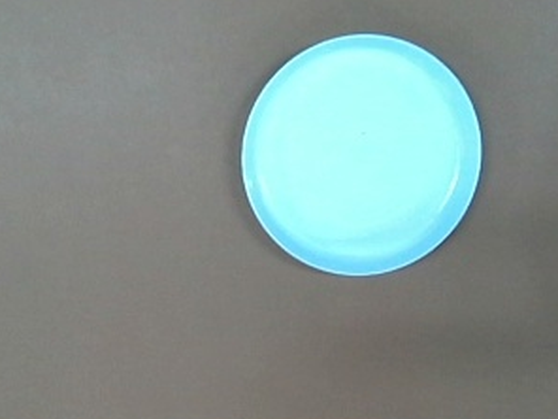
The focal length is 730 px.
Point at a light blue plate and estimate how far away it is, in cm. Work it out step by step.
Location: (364, 153)
Opposite edges: (361, 34), (361, 274)
Span in the image = 274 - 34 = 240 px
True span ≈ 18.4 cm
Depth = focal length × true span / span in the image = 730 × 18.4 / 240 = 56.0 cm
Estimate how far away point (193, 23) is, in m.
0.570
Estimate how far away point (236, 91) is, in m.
0.579
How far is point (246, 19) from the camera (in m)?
0.567
